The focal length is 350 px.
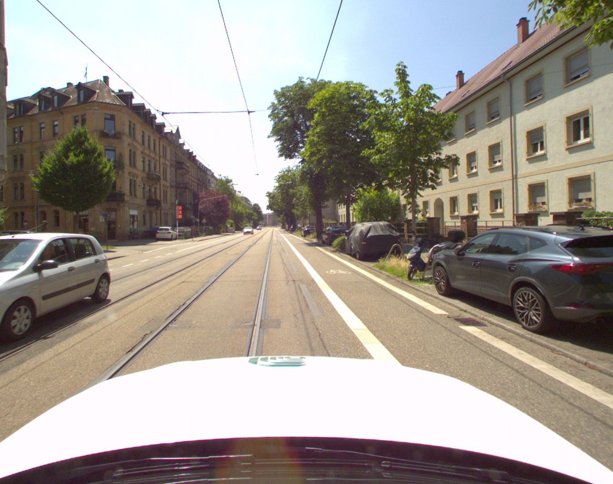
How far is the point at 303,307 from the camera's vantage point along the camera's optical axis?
6768 millimetres

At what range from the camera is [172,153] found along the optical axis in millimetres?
58287

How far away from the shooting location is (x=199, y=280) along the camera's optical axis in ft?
32.7

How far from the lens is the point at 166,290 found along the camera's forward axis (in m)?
8.38

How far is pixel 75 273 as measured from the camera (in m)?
5.99

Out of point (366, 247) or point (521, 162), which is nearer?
point (366, 247)

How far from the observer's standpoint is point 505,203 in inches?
932

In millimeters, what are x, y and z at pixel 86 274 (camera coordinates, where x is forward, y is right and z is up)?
(6472, -4280, -627)

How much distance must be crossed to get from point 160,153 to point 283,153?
2732 centimetres

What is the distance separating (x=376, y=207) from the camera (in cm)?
4125

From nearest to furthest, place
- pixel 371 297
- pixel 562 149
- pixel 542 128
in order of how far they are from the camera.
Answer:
pixel 371 297 < pixel 562 149 < pixel 542 128

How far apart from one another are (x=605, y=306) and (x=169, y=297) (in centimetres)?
728

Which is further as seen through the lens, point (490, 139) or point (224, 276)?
point (490, 139)

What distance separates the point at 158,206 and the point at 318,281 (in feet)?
144

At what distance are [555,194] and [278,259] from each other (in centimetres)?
1487

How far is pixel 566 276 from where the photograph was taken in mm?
5070

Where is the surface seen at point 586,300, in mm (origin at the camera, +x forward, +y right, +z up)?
(5025, 3580, -739)

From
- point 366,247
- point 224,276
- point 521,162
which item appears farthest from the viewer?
point 521,162

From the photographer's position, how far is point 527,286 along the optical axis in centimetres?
569

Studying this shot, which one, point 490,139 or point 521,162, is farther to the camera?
point 490,139

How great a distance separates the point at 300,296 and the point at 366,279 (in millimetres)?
3396

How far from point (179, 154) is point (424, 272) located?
6043 centimetres

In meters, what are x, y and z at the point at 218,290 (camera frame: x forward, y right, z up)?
(8.47, -2.19, -1.15)
